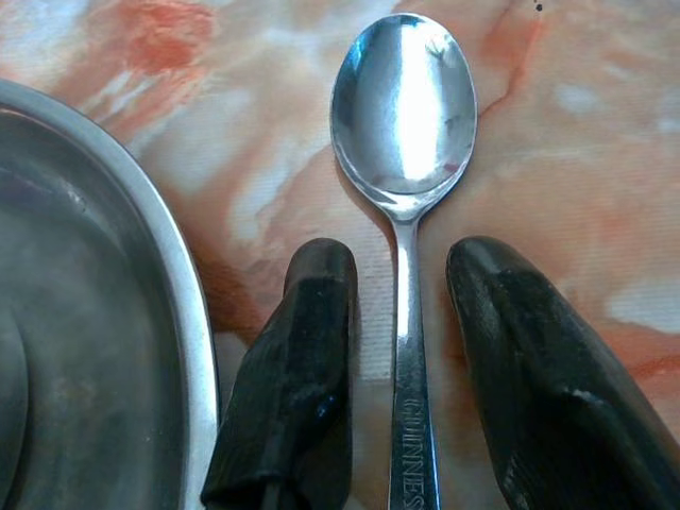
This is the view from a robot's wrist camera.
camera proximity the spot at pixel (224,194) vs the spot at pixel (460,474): spot at pixel (460,474)
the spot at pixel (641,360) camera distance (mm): 92
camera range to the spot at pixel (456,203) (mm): 114
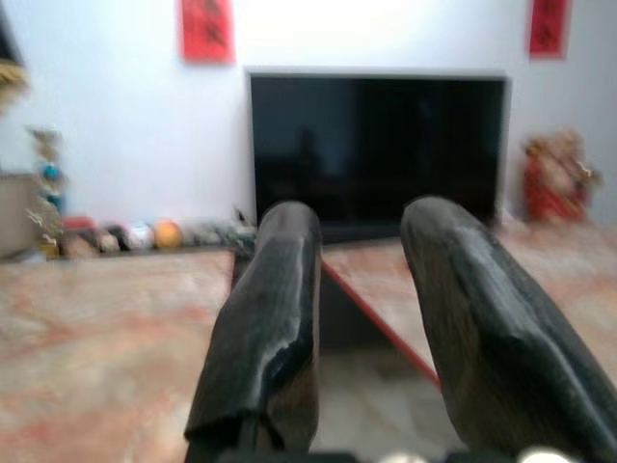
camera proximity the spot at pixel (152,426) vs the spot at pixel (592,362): spot at pixel (592,362)
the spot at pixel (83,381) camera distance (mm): 456
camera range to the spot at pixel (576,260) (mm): 838
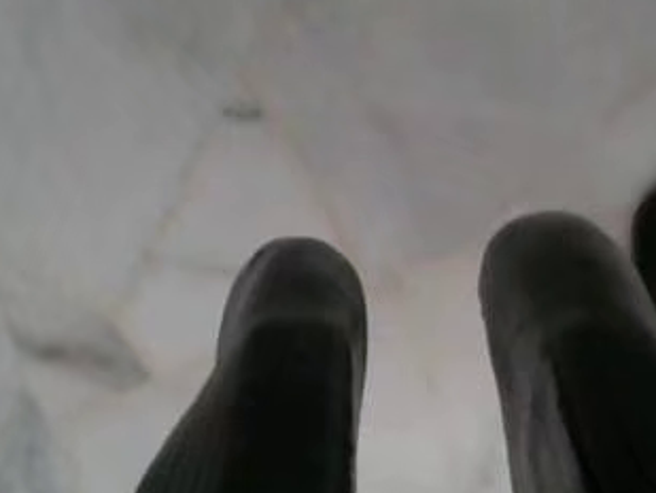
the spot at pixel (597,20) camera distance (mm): 617
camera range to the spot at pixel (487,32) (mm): 632
